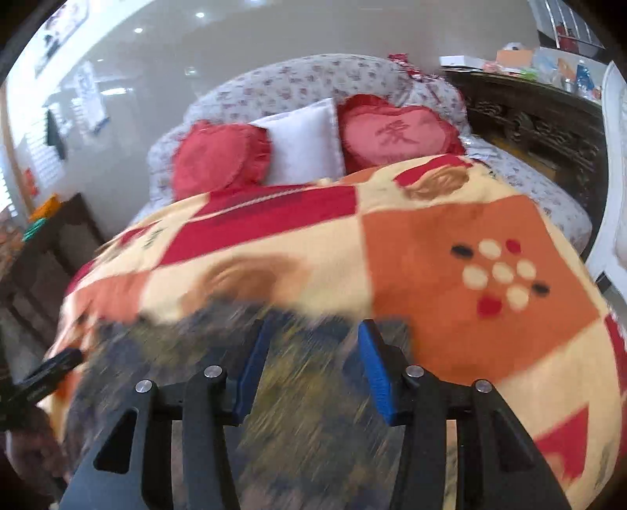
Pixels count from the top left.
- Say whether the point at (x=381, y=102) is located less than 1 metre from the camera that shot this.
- Yes
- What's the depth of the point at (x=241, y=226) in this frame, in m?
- 0.349 metres
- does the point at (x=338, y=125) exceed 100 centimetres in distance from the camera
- No
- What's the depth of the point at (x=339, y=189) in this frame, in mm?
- 379 millimetres
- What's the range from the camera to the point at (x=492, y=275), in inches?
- 9.2 inches
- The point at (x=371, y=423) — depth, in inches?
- 5.6 inches
